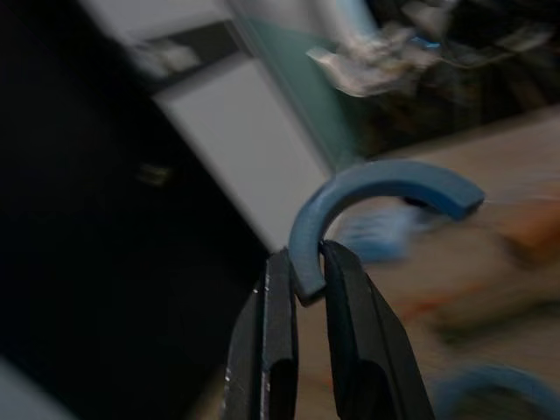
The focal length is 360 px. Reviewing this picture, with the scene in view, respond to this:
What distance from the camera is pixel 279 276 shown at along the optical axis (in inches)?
3.65

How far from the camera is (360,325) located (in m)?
0.07

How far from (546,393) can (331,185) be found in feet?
0.54

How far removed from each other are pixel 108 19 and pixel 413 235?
887 millimetres

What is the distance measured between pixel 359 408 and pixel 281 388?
0.02 m

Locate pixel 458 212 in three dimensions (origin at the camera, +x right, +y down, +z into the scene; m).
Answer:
(0.050, 0.002, 0.101)

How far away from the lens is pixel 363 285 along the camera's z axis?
0.09 metres

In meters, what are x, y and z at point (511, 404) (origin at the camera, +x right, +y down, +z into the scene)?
(0.117, 0.102, 0.182)

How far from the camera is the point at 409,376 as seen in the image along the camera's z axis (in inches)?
2.66

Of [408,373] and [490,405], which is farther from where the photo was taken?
[490,405]

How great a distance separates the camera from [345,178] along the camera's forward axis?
0.11 m

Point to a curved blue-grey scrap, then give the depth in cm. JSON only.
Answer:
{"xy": [376, 188], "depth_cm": 11.1}

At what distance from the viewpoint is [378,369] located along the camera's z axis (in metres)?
0.07

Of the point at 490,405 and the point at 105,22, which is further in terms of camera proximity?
the point at 105,22

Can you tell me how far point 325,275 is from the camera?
3.80 inches

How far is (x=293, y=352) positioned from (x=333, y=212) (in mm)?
50

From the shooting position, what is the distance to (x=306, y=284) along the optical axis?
96mm
